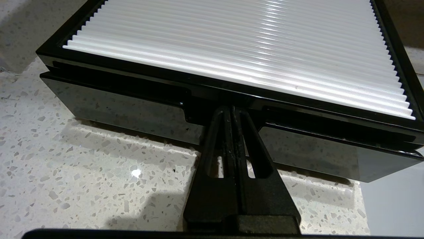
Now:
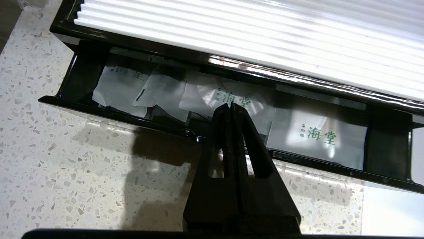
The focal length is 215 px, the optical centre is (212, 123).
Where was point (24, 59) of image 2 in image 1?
out of view
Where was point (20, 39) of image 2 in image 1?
out of view
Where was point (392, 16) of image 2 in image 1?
[356, 71]
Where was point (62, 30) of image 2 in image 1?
moved
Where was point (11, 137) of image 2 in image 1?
out of view
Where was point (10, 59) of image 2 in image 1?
out of view
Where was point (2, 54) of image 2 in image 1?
out of view
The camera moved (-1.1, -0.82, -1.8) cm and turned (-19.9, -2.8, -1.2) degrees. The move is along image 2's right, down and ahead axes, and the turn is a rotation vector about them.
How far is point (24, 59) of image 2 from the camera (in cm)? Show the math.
Match in image 1: out of view, so can't triangulate
Depth by eye ≈ 17.8 cm
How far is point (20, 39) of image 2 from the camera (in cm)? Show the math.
Match in image 1: out of view, so can't triangulate
Depth by eye ≈ 18.2 cm
